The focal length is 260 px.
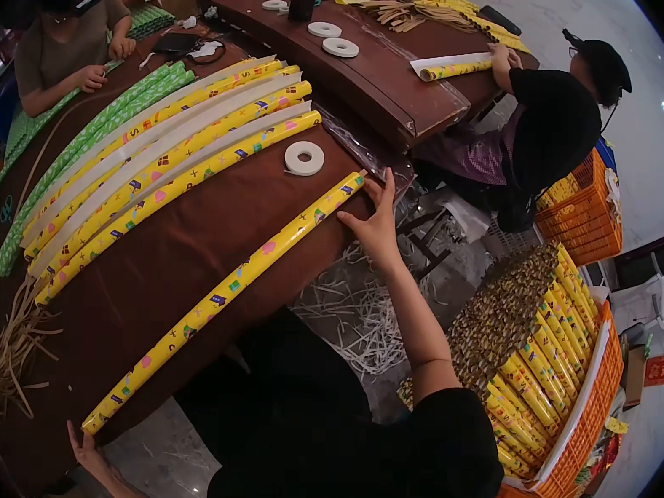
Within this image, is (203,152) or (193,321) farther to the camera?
(203,152)

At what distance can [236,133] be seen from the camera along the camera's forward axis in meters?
0.40

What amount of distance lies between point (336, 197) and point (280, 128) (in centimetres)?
17.0

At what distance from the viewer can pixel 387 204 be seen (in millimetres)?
394

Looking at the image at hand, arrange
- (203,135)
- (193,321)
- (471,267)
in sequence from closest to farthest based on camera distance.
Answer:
(193,321) < (203,135) < (471,267)

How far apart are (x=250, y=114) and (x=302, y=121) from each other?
0.334 ft

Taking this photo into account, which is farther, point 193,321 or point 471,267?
point 471,267

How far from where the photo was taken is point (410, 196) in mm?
1422

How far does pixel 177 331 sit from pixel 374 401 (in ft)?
3.44

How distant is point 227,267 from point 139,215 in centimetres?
18.7

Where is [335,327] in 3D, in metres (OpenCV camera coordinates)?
(0.015, 0.353, 1.137)

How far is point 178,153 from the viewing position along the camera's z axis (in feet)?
1.17

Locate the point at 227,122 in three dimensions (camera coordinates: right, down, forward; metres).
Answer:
(-0.178, -0.219, 0.382)

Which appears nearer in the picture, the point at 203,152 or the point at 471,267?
the point at 203,152

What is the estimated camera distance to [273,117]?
424 millimetres

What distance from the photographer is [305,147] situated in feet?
1.47

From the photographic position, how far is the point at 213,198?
15.56 inches

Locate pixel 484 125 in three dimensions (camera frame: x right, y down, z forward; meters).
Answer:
(1.396, -1.125, 1.855)

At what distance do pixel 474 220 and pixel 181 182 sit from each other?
89.0 cm

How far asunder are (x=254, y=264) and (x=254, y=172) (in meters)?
0.17

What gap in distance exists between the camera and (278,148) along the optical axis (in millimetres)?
440

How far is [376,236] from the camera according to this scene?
15.05 inches

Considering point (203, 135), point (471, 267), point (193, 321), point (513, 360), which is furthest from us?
point (471, 267)
